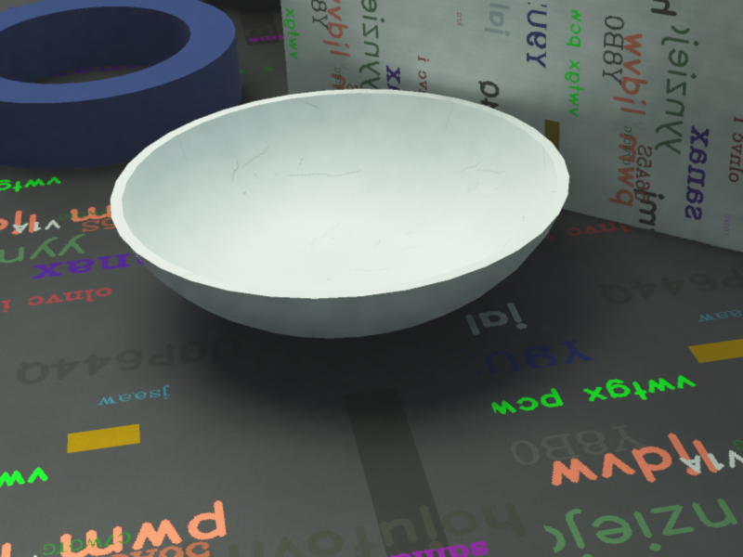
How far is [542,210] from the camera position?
1.211 feet

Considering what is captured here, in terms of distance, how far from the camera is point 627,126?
1.288 feet

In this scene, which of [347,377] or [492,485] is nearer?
[492,485]

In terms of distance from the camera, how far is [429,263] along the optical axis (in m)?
0.387

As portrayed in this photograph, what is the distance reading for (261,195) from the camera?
415 mm

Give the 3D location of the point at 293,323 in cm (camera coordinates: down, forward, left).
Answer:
(1.1, 33.4, 1.9)

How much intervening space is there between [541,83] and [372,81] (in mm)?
60

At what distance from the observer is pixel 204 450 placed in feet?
1.066

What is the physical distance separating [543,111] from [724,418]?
11.9 cm

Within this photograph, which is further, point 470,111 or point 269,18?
point 269,18

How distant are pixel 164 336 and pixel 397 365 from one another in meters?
0.065

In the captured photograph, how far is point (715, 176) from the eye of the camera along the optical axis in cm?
38.4

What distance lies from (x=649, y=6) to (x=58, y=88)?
0.199 metres

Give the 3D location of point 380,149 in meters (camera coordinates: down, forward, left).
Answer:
(-0.040, 0.423, -0.003)

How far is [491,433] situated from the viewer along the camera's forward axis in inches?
12.81

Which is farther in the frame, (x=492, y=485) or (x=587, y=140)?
(x=587, y=140)

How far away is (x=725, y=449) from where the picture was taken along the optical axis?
0.316 metres
